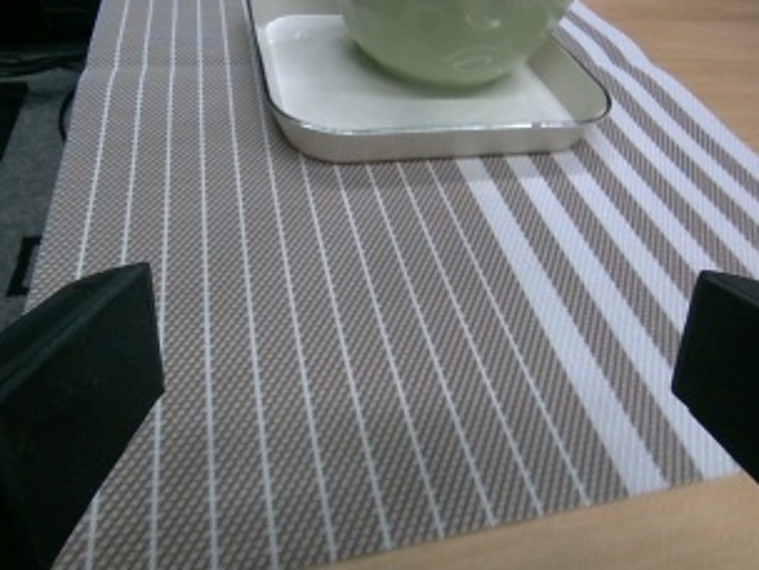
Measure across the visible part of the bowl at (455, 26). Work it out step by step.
Actual size ≈ 8.8 cm
Edges: (350, 28), (550, 28)
Size in the image = 550 - 350 = 200 px
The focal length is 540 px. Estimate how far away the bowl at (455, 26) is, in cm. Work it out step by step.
Depth = focal length × actual size / size in the image = 540 × 8.8 / 200 = 23.8 cm
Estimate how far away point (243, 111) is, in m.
0.236
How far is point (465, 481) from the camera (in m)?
0.135
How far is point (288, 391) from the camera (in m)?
0.148
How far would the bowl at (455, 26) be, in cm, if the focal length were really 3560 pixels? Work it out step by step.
Depth = focal length × actual size / size in the image = 3560 × 8.8 / 200 = 156.6 cm
